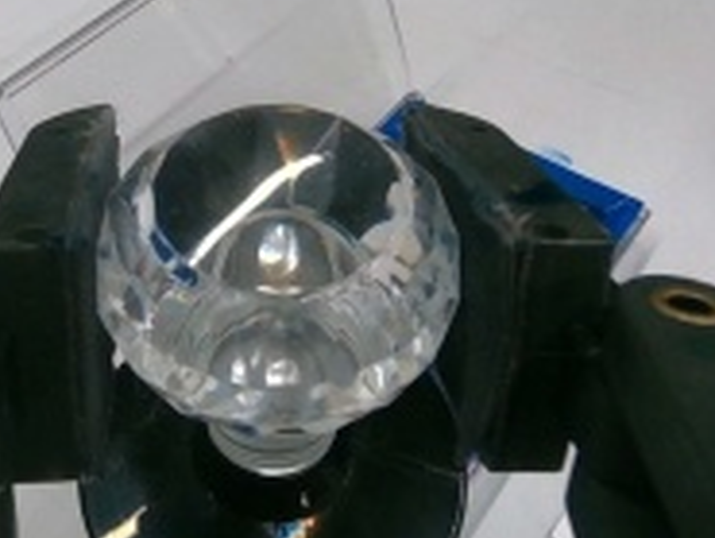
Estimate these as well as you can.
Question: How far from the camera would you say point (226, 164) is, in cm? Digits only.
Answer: 9.3

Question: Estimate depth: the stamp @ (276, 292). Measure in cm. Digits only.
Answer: 8.5

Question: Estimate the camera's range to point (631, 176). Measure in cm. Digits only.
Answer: 30.3

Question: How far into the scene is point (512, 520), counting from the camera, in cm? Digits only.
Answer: 22.3

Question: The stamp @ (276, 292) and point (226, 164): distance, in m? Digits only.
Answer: 0.018

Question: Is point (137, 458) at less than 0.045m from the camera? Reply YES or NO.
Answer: NO

